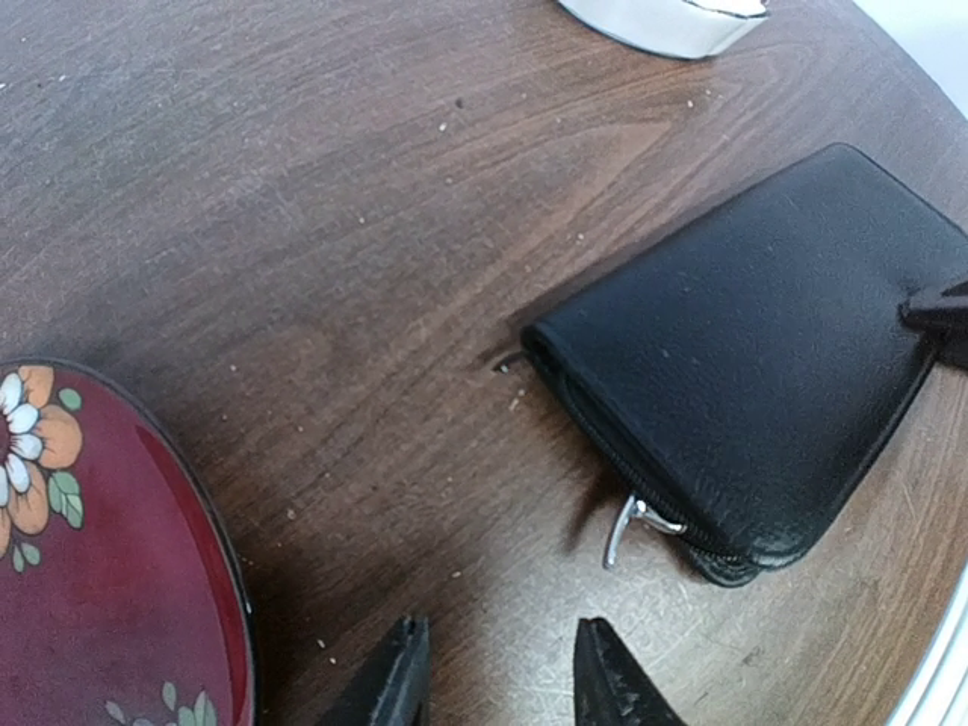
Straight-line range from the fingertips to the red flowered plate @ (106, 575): 11.5 centimetres.
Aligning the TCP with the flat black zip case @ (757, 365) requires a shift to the right.
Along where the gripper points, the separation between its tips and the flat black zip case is 6.7 centimetres.
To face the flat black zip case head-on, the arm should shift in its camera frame up.
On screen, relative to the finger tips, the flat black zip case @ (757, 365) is higher.
